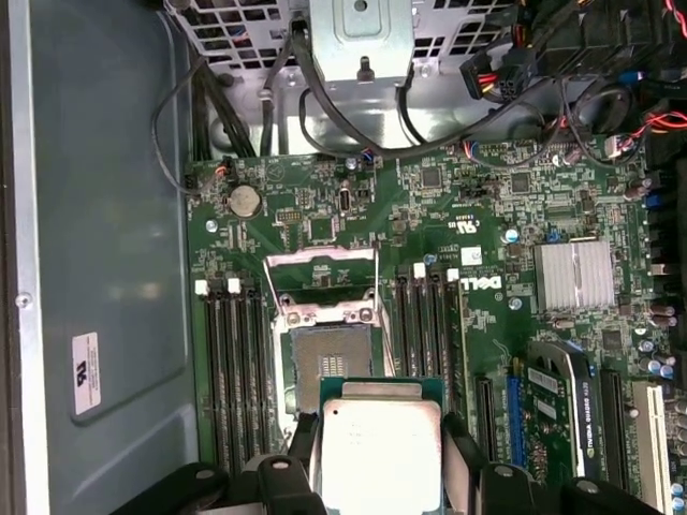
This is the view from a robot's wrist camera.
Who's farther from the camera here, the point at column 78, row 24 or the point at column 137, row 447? The point at column 137, row 447
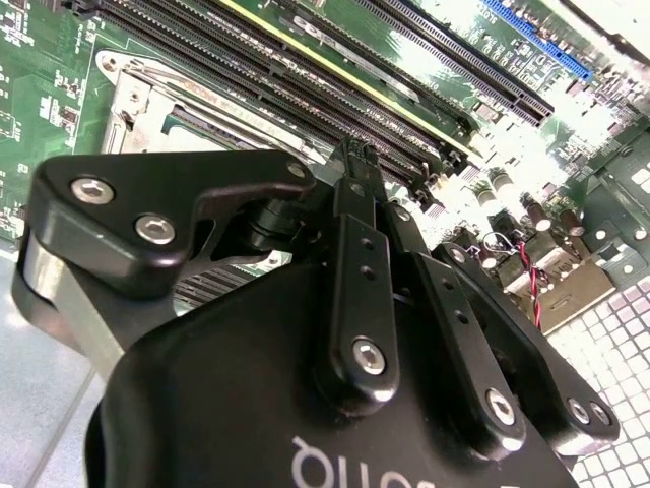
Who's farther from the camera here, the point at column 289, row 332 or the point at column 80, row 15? The point at column 80, row 15
